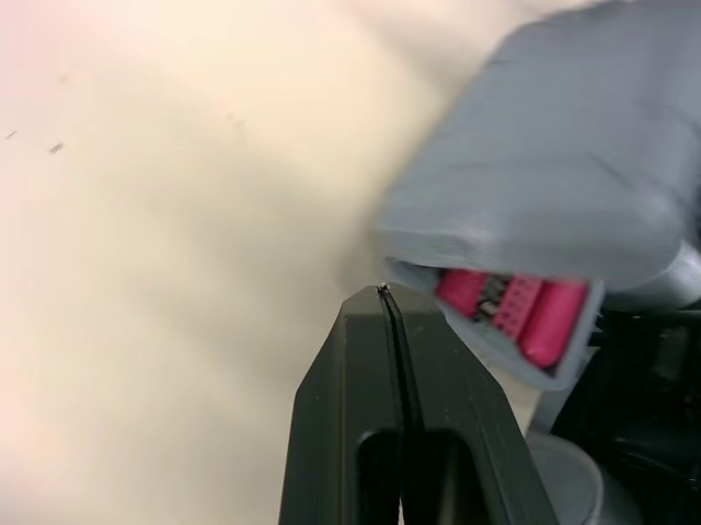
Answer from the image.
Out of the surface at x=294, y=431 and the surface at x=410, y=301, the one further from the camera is the surface at x=410, y=301.
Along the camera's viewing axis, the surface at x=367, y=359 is 2.6 inches out.
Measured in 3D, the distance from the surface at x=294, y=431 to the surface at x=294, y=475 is 0.2 inches.
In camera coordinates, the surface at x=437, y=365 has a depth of 2.5 inches.
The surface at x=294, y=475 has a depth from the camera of 2.2 inches.
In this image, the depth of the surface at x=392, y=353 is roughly 2.7 inches.
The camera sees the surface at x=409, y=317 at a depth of 2.9 inches.
